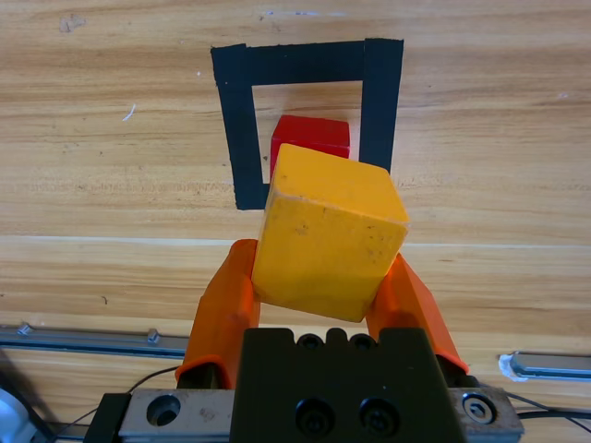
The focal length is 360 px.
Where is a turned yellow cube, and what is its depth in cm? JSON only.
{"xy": [333, 233], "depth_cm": 10.8}
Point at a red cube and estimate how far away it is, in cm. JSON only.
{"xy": [319, 134], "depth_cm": 18.9}
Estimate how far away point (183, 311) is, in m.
0.32
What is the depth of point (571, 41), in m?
0.18
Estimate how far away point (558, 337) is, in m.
0.29
